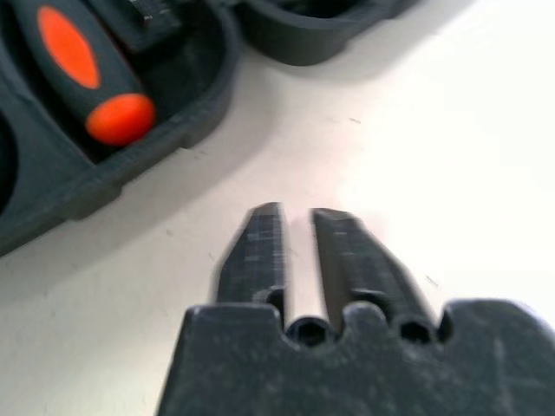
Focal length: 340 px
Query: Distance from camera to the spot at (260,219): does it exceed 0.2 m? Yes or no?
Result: No.
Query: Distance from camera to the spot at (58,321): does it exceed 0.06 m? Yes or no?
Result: Yes.
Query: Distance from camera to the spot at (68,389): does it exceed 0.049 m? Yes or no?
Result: Yes.
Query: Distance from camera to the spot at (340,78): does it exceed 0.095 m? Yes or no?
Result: Yes.
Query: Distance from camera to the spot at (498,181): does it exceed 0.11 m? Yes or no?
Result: Yes.
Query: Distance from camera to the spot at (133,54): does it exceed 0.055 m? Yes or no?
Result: Yes.
